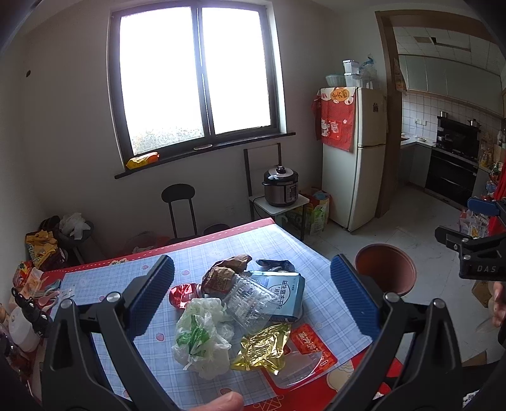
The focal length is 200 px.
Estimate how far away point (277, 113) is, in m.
1.757
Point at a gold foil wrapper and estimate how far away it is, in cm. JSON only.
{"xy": [262, 347], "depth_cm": 32.6}
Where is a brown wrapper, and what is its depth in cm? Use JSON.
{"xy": [220, 274], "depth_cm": 50.3}
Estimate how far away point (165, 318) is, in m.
0.447
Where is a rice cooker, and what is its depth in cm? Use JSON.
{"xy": [280, 187], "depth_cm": 144.7}
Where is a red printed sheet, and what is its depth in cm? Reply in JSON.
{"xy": [313, 344], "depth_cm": 31.9}
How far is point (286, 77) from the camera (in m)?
1.506
